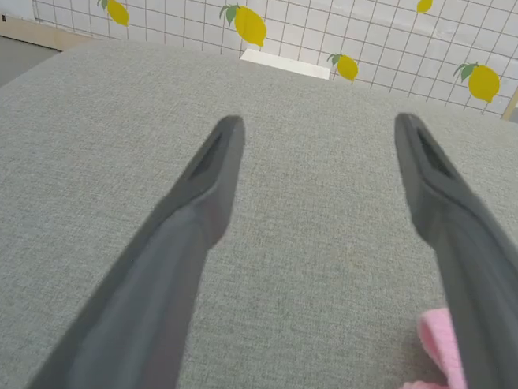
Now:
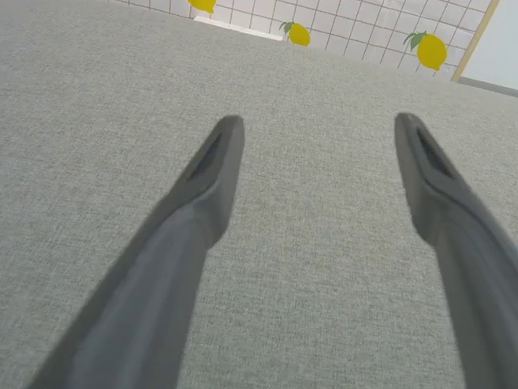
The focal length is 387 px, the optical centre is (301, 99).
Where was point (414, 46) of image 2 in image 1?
[465, 77]
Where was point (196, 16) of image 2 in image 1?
[247, 49]
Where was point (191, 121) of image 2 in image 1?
[264, 174]
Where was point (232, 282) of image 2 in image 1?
[317, 353]
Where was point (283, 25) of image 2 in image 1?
[331, 57]
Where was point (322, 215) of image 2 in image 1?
[400, 280]
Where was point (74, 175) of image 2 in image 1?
hidden
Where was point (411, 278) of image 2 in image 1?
hidden
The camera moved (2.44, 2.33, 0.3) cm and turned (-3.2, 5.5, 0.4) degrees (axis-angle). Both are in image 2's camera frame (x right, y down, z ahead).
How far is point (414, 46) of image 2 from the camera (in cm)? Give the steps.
Match in image 1: (465, 77)
Lens distortion: small
Without the rotation = (465, 77) rotated by (3.2, -5.5, -0.4) degrees = (423, 55)
Disparity in x = 423 - 414 = 9 px, too small to triangulate
Depth by eye ≈ 95.6 cm
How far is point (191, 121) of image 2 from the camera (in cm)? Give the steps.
Match in image 1: (264, 174)
Lens distortion: small
Without the rotation = (264, 174) rotated by (3.2, -5.5, -0.4) degrees = (227, 153)
Disparity in x = 227 - 191 = 36 px
Pixels from centre = 227 - 301 = -74 px
Depth = (focal length * move right - pixels from centre * move ahead) / disparity = (387 * 2.44 - (-74) * 0.3) / 36 = (944.28 - (-22.2)) / 36 = 966.48 / 36 = 26.8 cm
